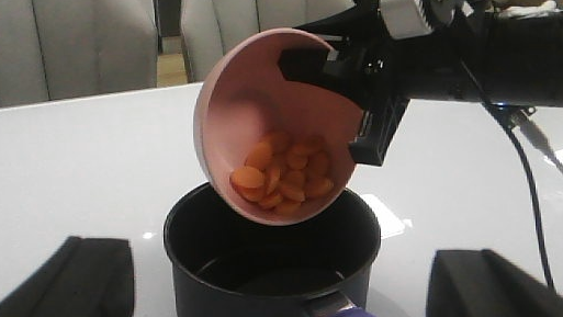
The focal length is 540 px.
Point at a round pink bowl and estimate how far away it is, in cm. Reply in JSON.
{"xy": [247, 101], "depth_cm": 40.4}
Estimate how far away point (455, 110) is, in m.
0.851
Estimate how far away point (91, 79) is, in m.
1.277
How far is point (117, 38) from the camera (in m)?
1.233
